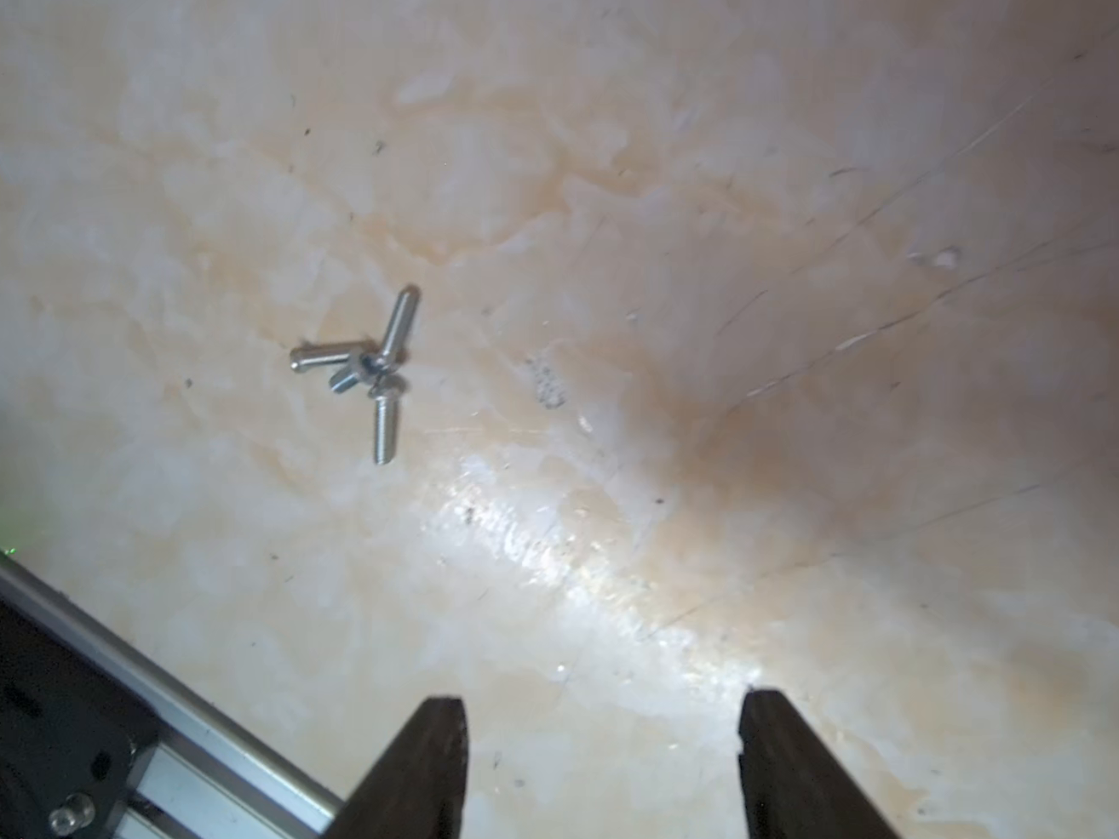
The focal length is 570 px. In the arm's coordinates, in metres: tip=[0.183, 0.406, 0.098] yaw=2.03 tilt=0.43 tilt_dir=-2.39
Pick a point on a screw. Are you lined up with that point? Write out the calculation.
Screw: pixel (388, 389)
Going straight down, the gripper lands at: (632, 570)
Offset right in the picture ≈ -0.079 m
Offset up in the picture ≈ 0.054 m
Picture right, in the arm's axes = (cos(yaw), sin(yaw)) = (cos(2.03), sin(2.03)) = (-0.443, 0.896)
Picture up, in the arm's axes = (-sin(yaw), cos(yaw)) = (-0.896, -0.443)
Move = offset right × picture right + offset up × picture up = -0.079 × (-0.443, 0.896) + 0.054 × (-0.896, -0.443) = (-0.013, -0.095) m
Goal = tip + move = (0.183, 0.406) + (-0.013, -0.095) = (0.170, 0.311) m
Length of the move = √((-0.013)² + (-0.095)²) = 0.096 m
Lined up (within 0.02 m)? 0.096 ≥ 0.02, so no
